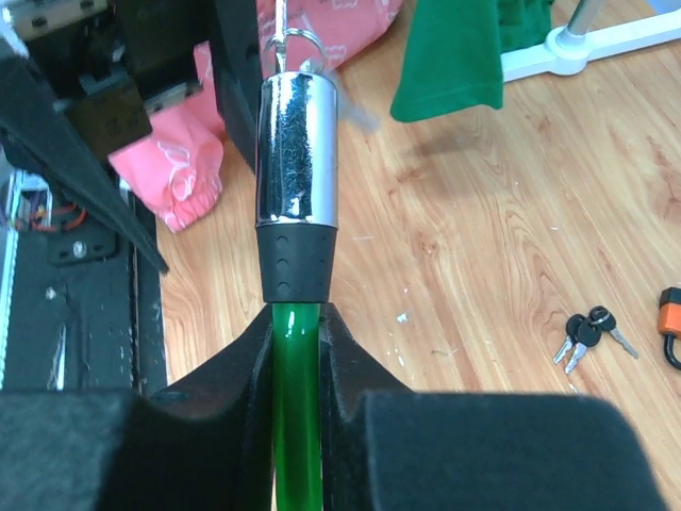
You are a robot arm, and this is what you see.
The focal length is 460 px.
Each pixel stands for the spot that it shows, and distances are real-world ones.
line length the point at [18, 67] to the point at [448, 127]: 18.4 inches
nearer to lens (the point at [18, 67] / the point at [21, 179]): The point at [18, 67]
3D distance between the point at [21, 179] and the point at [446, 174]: 19.1 inches
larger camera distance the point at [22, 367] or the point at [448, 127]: The point at [448, 127]
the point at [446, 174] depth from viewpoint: 20.4 inches
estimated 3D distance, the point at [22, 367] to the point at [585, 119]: 26.0 inches
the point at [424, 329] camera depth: 17.1 inches
